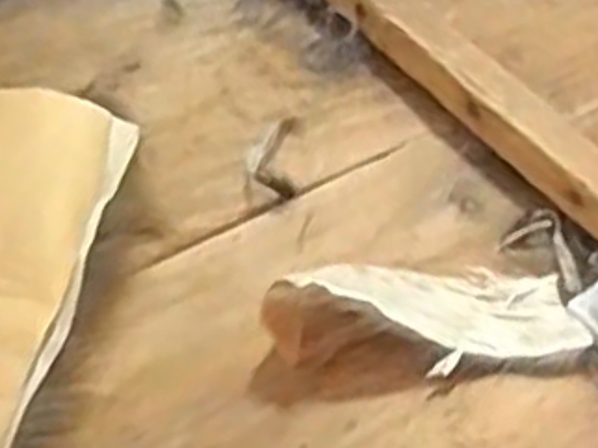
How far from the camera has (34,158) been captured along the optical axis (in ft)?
1.801

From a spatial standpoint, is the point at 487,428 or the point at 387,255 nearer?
the point at 487,428

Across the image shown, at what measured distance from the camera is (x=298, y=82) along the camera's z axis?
0.628 m

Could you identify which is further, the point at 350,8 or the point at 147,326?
the point at 350,8

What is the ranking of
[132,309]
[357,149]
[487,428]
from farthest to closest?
[357,149] > [132,309] > [487,428]

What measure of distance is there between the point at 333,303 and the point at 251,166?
0.131 meters

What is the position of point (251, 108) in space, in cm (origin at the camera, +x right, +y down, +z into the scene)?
(-2.6, -6.4, 61.2)

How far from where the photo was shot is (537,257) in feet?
1.740

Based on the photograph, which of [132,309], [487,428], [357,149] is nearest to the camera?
[487,428]

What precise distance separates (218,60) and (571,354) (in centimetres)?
27.9

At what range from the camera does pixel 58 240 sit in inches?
20.83

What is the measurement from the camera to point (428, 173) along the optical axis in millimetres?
580

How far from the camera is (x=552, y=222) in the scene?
542 mm

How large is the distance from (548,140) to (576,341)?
0.107 m

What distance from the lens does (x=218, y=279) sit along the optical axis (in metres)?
0.534

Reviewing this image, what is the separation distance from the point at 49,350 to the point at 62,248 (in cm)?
5.5

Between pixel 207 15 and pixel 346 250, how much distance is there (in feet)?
0.663

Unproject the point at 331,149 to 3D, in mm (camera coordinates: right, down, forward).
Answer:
(18, -41, 596)

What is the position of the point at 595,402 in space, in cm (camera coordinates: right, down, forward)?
(13.3, 8.0, 47.5)

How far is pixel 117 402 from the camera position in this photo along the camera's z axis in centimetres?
48.3

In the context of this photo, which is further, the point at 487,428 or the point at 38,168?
the point at 38,168

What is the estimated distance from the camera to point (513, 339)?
49.3 centimetres

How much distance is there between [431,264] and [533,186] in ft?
0.236
